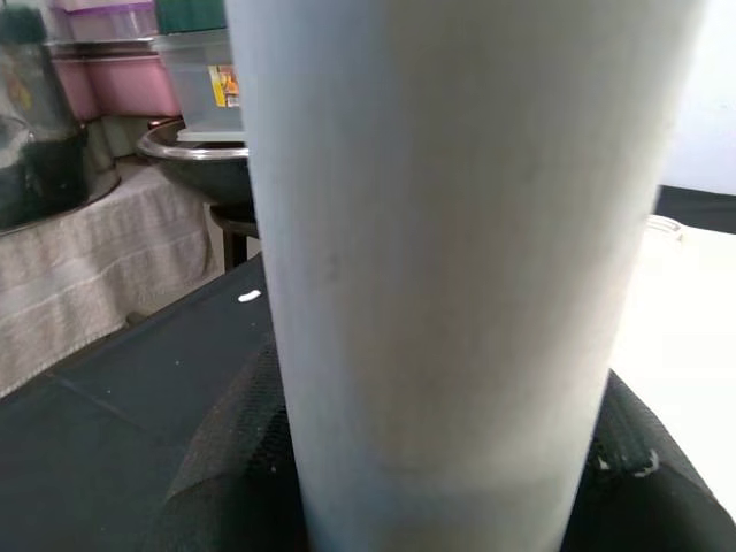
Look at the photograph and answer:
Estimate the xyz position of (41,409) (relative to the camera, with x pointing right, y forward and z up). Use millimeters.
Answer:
(-206, 293, -88)

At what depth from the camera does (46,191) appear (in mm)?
630

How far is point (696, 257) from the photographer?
0.402m

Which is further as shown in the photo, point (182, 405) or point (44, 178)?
point (44, 178)

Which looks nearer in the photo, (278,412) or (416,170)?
(416,170)

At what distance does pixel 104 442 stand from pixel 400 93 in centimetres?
29.9

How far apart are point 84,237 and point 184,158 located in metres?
0.224

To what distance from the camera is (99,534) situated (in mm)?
220

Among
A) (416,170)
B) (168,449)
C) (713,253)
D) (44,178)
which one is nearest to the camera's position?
(416,170)

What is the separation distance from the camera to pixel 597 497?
0.204ft

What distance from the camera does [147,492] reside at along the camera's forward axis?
239 millimetres

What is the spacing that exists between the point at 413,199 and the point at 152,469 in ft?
0.871

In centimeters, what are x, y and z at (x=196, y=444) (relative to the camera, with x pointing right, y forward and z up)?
(-2.3, 6.3, -2.4)

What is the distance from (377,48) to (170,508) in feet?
0.186

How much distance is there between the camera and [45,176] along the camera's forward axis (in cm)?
62.8

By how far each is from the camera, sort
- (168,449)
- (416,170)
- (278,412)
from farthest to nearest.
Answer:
1. (168,449)
2. (278,412)
3. (416,170)

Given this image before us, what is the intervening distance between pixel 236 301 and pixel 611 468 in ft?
1.210

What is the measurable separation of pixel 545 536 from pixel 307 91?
0.062m

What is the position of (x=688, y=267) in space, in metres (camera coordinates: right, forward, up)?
(0.268, 0.387, 0.003)

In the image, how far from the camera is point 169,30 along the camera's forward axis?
1.979 feet

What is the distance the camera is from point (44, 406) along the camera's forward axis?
0.969ft

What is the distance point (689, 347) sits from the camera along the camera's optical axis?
11.94 inches

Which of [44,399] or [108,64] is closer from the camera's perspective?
[44,399]
